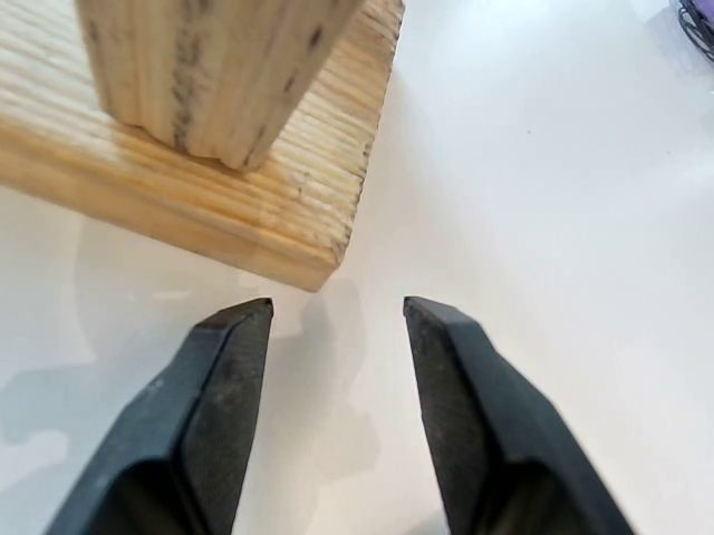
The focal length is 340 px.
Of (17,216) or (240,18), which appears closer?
(240,18)

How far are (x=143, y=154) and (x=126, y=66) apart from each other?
0.066 feet

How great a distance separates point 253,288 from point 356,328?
3.8 cm

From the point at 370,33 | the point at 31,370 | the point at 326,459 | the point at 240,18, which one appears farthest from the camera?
the point at 370,33

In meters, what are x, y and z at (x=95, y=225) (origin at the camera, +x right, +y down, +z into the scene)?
(-0.075, -0.018, 0.099)

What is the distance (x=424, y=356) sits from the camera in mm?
85

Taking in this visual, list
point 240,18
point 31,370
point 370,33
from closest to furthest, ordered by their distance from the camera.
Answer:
point 240,18
point 31,370
point 370,33

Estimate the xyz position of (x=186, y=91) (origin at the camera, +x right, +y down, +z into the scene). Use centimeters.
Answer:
(-3.6, -4.2, 7.4)

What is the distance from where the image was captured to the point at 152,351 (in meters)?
0.09

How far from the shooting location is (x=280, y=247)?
0.320 feet

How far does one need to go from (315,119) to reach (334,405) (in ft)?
0.31

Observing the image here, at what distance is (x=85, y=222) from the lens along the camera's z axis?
0.10 meters

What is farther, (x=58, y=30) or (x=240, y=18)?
(x=58, y=30)

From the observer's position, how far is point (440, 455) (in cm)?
7.5

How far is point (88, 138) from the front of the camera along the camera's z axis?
0.08m

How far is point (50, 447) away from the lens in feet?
0.26

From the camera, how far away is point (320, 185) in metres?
0.10

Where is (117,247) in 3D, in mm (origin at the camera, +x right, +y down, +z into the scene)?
(-69, -11, 100)

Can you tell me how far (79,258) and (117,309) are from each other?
0.02 metres

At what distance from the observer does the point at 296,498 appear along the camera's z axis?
98 millimetres

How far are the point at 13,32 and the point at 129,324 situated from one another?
3.09 inches
